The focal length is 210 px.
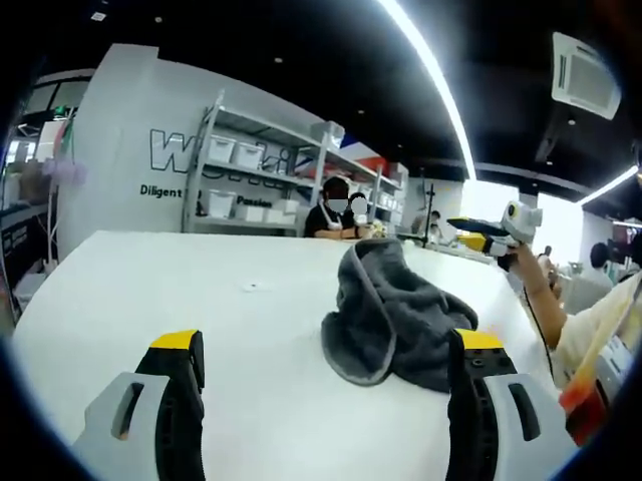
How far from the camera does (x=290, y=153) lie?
3058mm

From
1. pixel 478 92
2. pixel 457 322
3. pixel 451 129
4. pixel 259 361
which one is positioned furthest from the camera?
pixel 451 129

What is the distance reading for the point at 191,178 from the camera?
2.051 metres

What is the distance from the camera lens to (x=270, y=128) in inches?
85.67

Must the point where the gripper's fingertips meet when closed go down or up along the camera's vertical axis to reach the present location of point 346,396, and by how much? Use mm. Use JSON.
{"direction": "down", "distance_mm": 102}

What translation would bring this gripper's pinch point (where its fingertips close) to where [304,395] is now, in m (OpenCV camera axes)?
(-0.017, 0.096, 0.038)

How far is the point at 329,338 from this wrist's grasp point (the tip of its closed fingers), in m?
0.143

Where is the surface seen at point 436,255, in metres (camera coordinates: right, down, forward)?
(0.872, 0.111, 1.494)

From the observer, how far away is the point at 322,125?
283.4 cm

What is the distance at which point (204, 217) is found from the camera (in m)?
1.796

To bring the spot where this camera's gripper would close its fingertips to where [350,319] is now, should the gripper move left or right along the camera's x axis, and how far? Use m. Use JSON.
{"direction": "right", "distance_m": 0.035}

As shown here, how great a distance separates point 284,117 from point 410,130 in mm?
2405

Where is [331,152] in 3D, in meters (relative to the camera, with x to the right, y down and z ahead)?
(0.095, -1.244, 2.834)

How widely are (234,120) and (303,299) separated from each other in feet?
7.592

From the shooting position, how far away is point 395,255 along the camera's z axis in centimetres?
29.4

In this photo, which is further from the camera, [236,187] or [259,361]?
[236,187]

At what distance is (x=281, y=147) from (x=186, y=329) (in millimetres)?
3114

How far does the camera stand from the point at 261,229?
113.22 inches

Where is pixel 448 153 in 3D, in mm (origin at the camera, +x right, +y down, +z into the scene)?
(2952, -2069, 4135)

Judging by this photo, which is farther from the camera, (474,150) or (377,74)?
(474,150)

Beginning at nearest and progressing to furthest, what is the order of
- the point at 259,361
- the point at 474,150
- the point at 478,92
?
the point at 259,361 → the point at 478,92 → the point at 474,150

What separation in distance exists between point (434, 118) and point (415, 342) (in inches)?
152.99

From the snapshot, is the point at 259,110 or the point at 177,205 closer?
the point at 177,205

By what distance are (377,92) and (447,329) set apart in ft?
10.708

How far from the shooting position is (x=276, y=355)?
8.57 inches

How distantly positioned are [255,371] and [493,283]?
1019 millimetres

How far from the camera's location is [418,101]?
2.493 m
